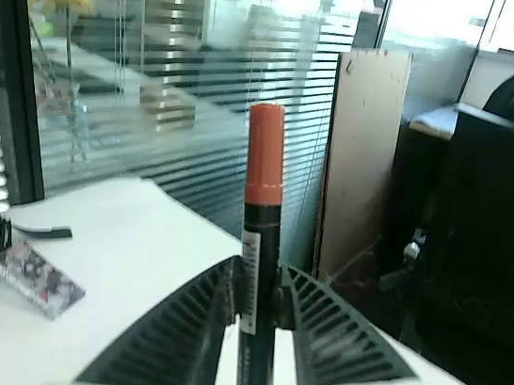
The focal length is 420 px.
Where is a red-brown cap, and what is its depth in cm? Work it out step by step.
Pixel: (265, 136)
Endpoints: (263, 204), (266, 104)
Span in pixels = sqrt((266 - 263)^2 + (204 - 104)^2) = 100 px
Real span: about 3.0 cm
Depth = focal length * real span / span in pixels = 420 * 3.0 / 100 = 12.6 cm
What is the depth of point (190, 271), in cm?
54.1
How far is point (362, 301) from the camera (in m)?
1.466
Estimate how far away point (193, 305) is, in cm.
10.6
